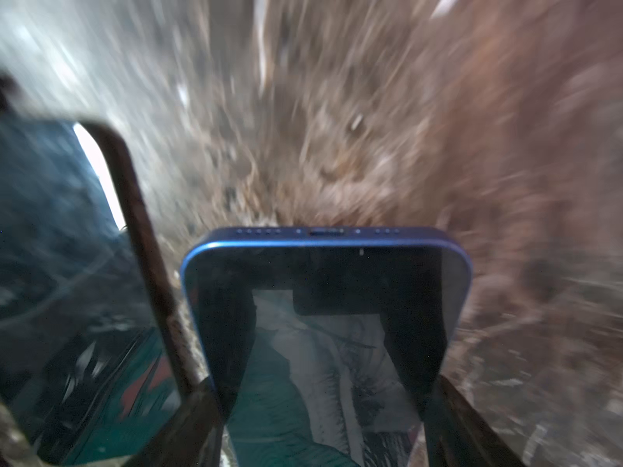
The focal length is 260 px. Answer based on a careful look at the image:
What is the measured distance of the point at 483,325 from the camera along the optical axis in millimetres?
147

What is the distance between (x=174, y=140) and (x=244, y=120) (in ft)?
0.09

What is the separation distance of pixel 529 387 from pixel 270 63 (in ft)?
0.77

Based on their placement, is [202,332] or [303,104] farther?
[303,104]

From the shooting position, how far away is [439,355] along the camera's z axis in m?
0.07

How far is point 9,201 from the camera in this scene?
0.329 ft

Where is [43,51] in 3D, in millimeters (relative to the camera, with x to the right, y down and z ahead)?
(-86, -55, 89)

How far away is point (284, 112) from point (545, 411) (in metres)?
0.26

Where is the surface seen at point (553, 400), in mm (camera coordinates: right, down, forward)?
(172, 111, 177)

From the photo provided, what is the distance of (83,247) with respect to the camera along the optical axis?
107 mm

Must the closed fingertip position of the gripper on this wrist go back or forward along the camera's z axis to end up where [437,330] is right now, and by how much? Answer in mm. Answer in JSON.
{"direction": "back", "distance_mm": 25}

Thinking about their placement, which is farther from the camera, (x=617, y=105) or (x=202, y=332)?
(x=617, y=105)

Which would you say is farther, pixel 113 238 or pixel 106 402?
pixel 106 402

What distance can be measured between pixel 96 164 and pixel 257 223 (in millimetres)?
60

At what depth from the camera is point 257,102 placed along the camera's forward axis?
3.90 inches

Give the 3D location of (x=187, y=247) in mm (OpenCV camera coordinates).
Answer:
(-53, 6, 115)

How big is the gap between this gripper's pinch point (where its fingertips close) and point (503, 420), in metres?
0.17

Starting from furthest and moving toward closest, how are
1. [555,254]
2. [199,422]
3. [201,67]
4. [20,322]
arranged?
1. [555,254]
2. [20,322]
3. [201,67]
4. [199,422]

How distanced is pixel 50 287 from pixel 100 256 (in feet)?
0.08

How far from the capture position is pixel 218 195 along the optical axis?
0.356 ft

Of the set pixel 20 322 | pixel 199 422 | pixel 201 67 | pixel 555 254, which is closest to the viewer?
pixel 199 422

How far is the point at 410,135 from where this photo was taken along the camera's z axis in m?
0.11

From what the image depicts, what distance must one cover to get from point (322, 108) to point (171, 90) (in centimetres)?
5.4

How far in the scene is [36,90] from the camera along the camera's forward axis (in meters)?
0.09

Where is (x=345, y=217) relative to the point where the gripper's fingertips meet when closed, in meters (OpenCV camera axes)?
(0.011, -0.059, 0.024)

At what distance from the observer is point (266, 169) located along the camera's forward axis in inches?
4.22

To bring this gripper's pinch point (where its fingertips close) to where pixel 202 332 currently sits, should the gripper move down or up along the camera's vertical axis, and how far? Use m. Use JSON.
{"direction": "up", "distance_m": 0.029}
